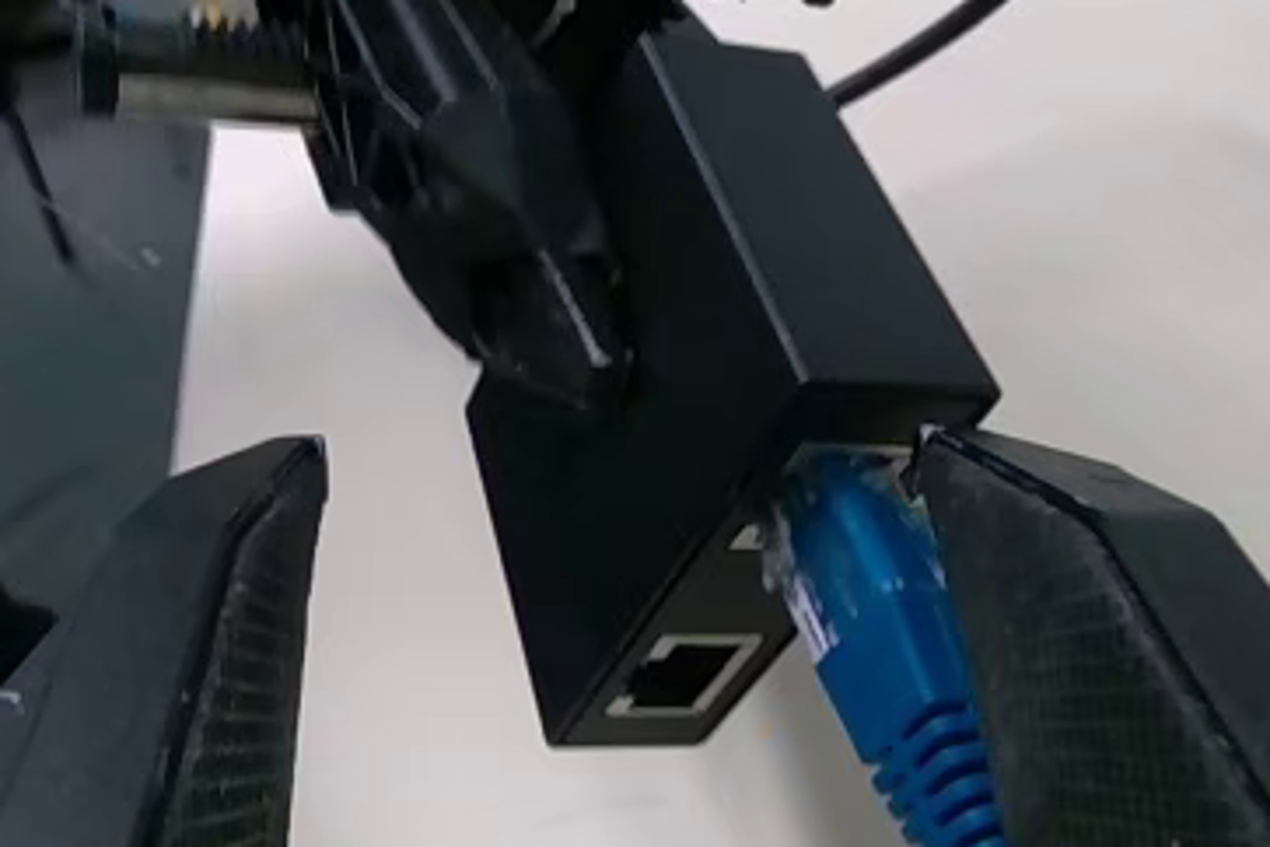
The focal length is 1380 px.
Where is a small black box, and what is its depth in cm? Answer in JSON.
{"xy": [729, 358], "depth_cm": 11.0}
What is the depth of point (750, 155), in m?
0.121
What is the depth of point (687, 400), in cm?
11.6
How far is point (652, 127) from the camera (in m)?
0.125
